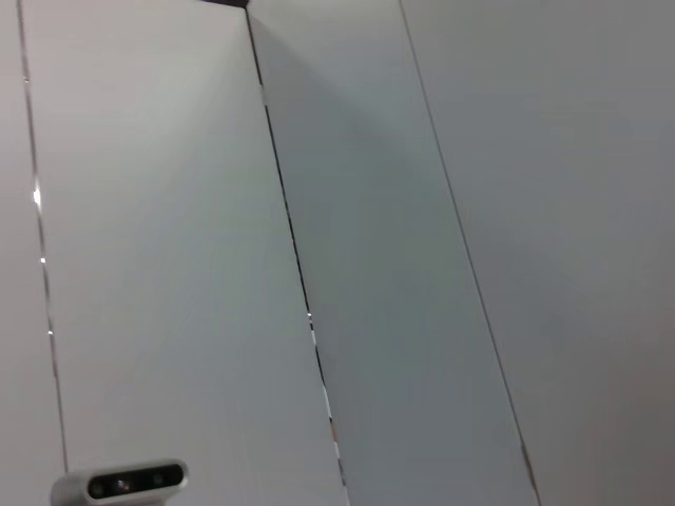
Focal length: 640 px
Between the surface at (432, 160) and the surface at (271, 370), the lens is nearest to the surface at (432, 160).
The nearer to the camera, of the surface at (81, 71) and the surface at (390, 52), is the surface at (390, 52).
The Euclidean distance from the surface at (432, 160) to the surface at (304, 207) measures 33 centimeters.
